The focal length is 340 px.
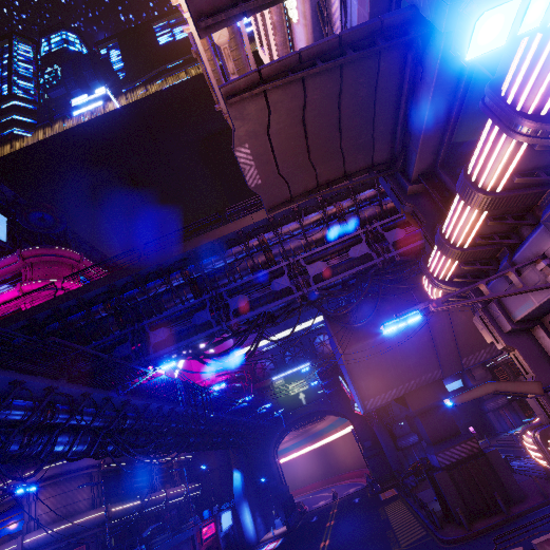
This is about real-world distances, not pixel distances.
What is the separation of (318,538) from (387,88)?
35.7m

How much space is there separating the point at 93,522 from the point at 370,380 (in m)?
25.8

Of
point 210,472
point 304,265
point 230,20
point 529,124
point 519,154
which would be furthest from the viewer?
point 210,472

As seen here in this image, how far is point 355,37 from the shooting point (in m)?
6.72

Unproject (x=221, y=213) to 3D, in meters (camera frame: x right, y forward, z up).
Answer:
(-12.23, 79.69, 14.06)

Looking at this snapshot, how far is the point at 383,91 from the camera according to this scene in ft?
25.9

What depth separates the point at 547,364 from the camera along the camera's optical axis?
733 centimetres

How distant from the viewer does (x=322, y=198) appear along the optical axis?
19.8 metres

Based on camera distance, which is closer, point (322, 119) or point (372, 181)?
point (322, 119)

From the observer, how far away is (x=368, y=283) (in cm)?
1925

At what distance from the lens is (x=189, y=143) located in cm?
7083

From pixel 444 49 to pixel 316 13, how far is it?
5.09m

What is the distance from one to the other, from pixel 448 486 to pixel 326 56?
73.3ft

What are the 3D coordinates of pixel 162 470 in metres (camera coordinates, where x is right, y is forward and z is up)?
(-13.84, 41.64, -24.20)

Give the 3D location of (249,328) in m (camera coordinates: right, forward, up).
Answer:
(-1.51, 20.93, -3.37)

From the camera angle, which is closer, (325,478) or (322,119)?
(322,119)

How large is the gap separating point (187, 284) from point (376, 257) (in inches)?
455

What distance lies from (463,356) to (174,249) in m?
19.5

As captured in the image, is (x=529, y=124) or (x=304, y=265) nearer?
(x=529, y=124)

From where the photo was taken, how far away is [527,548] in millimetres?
13168

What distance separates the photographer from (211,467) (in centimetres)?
4737

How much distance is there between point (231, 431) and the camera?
1369 inches

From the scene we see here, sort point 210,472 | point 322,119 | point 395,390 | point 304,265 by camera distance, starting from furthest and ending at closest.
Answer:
point 210,472 → point 395,390 → point 304,265 → point 322,119
